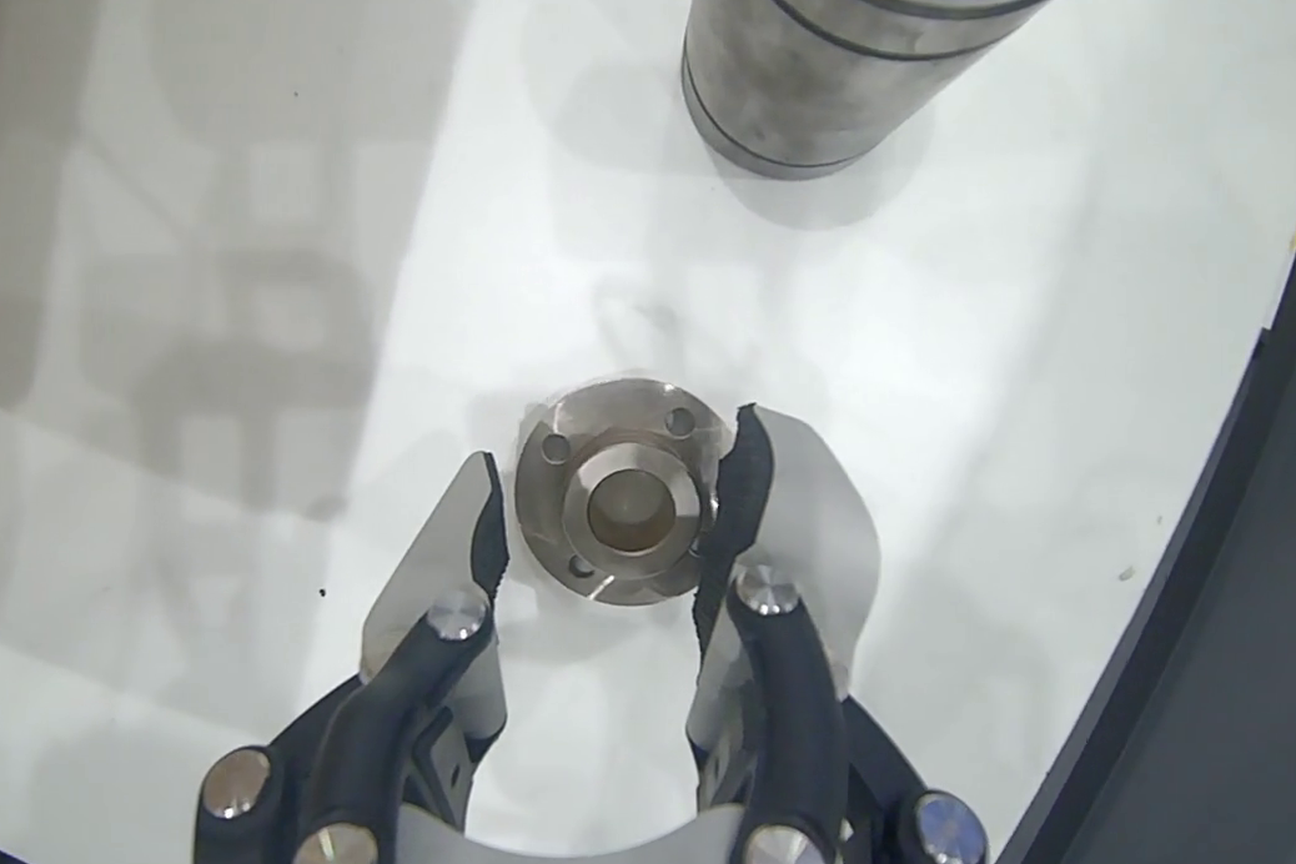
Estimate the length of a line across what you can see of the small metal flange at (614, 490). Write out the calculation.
Actual size ≈ 5.0 cm
Edge pixels: (592, 598), (639, 378)
Size in the image = √((639 - 592)² + (598 - 378)²) = 225 px
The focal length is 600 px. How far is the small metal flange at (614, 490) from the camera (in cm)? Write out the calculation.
Distance = focal length · actual size / size in the image = 600 · 5.0 / 225 = 13.3 cm
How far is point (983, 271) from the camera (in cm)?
13.5
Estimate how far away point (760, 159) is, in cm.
12.7
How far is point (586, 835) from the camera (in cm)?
16.6
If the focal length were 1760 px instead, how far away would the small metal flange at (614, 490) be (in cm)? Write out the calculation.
Distance = focal length · actual size / size in the image = 1760 · 5.0 / 225 = 39.1 cm
